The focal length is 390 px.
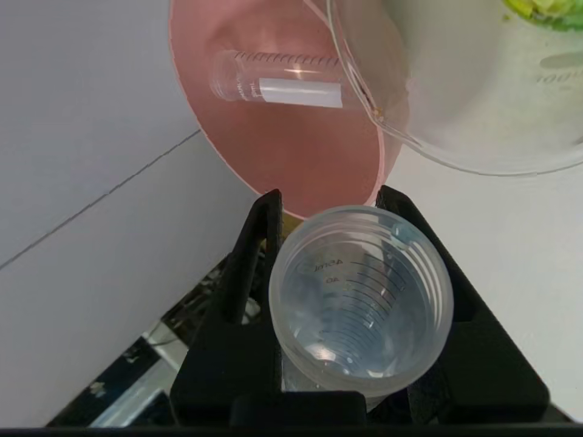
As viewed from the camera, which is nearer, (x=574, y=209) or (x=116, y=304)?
(x=574, y=209)

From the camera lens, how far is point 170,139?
1.314ft

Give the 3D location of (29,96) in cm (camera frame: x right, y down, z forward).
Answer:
(-16.9, -7.8, 25.3)

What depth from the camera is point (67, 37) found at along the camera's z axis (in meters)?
0.247

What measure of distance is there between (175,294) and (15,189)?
0.433 metres

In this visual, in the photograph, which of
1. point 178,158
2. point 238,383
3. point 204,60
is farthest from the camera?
point 178,158

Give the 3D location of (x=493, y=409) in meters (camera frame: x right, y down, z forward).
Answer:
(0.033, 0.031, 0.063)

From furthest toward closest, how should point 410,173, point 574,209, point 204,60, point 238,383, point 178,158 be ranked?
1. point 178,158
2. point 410,173
3. point 204,60
4. point 574,209
5. point 238,383

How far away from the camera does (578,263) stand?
0.236m

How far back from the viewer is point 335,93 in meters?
0.211

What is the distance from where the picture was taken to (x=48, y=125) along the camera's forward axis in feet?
0.910

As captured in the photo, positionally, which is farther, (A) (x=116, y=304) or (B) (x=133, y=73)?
(A) (x=116, y=304)

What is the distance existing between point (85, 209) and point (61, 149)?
0.261ft

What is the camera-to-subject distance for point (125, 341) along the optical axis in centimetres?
64.8

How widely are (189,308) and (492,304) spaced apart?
2.213 meters

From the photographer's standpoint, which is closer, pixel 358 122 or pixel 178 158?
pixel 358 122

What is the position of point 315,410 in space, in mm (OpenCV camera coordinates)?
(4, 30, 61)

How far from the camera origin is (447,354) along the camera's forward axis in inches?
2.77

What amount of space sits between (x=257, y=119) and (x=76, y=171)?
6.46 inches

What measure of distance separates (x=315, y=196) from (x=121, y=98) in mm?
181

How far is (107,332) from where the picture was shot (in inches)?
22.54

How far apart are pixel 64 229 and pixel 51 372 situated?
25.8 cm

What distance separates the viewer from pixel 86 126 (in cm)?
30.5
